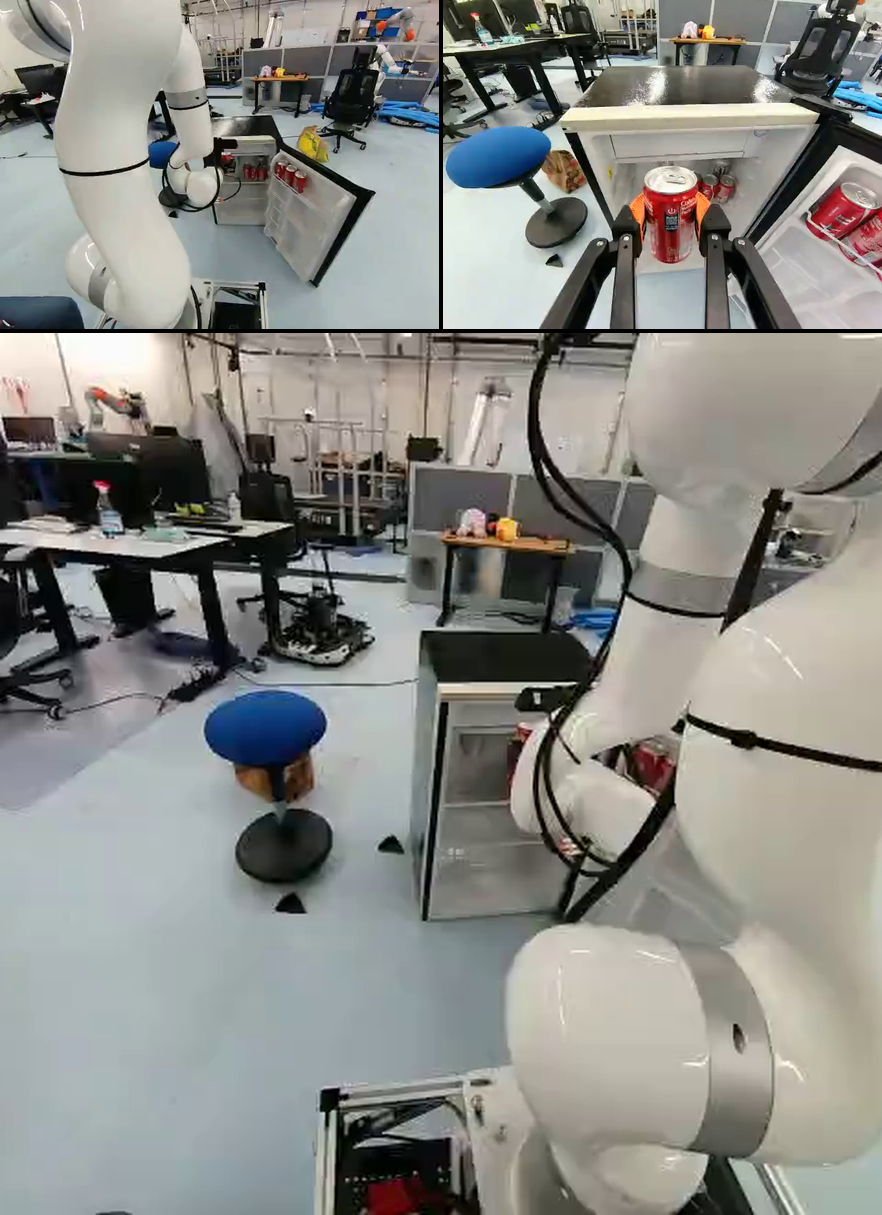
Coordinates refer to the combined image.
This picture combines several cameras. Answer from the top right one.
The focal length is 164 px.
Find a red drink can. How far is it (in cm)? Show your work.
Position in the image: (671, 236)
Endpoints: (673, 166), (673, 262)
Apparent size = 262 − 166 = 96 px
Real size ≈ 10.2 cm
Depth = focal length × real size / apparent size = 164 × 10.2 / 96 = 17.4 cm
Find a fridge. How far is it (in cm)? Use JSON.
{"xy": [689, 118], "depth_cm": 26.1}
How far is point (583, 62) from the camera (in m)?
2.187
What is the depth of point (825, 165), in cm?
28.7
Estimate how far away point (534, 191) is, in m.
0.712
